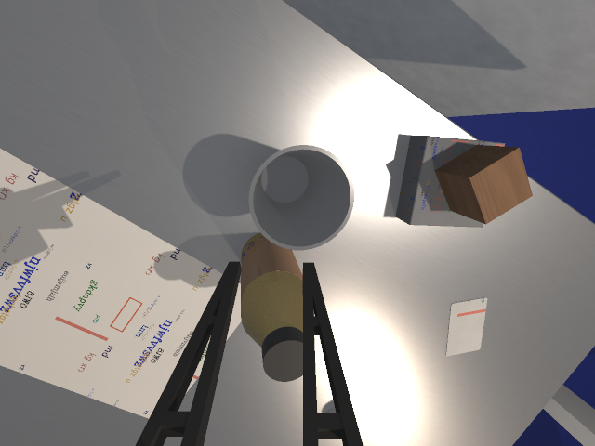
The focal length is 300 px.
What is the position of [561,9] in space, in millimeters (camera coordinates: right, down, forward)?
(416, -337, 474)

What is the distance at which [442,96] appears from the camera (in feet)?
3.174

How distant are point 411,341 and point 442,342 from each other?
49 mm

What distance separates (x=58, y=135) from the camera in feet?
0.868

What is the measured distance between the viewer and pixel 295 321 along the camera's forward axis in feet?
0.648

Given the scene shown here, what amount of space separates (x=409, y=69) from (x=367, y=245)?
0.793 meters

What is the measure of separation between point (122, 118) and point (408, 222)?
0.294m

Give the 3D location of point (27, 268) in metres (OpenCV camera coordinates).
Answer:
(-0.263, 0.044, 0.292)

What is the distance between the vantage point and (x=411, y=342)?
406 millimetres

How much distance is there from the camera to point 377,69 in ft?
0.969

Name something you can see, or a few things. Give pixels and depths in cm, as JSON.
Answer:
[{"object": "bottle", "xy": [273, 306], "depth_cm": 20.3}, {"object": "block", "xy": [484, 182], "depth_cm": 25.9}, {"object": "box", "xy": [425, 184], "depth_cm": 30.5}, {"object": "card", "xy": [466, 326], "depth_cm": 41.3}, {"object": "cup", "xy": [301, 197], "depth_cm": 31.1}]

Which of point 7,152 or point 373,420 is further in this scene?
point 373,420

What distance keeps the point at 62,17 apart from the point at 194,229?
0.665 feet

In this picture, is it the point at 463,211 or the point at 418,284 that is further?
the point at 418,284

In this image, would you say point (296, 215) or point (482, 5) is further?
point (482, 5)

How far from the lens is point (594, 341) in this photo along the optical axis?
471 mm

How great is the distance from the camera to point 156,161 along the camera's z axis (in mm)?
285

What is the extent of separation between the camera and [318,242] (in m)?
0.230
